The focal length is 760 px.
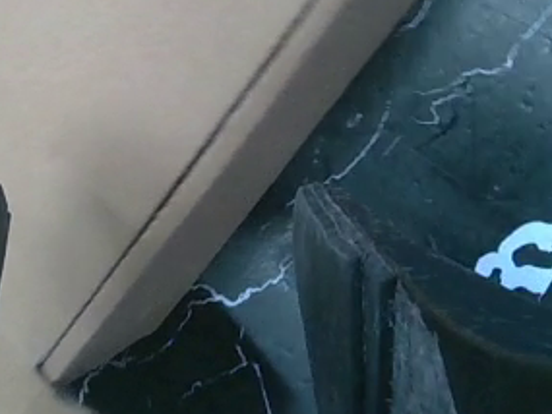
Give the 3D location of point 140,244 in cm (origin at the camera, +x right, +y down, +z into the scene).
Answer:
(-3.1, 0.8, 17.1)

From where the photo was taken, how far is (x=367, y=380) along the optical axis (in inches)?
4.28

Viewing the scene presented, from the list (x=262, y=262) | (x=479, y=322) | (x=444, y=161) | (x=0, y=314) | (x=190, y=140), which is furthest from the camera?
(x=262, y=262)

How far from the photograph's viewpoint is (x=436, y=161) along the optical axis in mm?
209

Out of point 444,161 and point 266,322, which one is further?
point 266,322

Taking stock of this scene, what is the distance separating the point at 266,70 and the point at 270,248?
0.081m

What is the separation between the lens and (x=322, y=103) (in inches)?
7.82

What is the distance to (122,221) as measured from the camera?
0.560 ft

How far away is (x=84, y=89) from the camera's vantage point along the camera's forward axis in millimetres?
170

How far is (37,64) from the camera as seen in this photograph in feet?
0.568

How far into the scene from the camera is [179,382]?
0.797 ft

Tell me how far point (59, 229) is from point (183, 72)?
0.049m

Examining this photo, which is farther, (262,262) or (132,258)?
(262,262)

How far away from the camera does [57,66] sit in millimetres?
172

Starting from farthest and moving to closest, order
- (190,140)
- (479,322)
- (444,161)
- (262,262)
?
(262,262)
(444,161)
(190,140)
(479,322)

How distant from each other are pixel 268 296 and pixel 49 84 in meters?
0.094

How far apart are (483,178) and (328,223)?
8.9cm

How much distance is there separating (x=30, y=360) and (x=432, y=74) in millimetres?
126

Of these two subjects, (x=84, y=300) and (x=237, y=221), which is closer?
(x=84, y=300)

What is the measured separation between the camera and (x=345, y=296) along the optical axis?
11.9cm

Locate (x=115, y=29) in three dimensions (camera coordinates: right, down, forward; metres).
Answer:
(-0.036, -0.040, 0.166)

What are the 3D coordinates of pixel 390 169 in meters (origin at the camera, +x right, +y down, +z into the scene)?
(0.031, -0.011, 0.213)
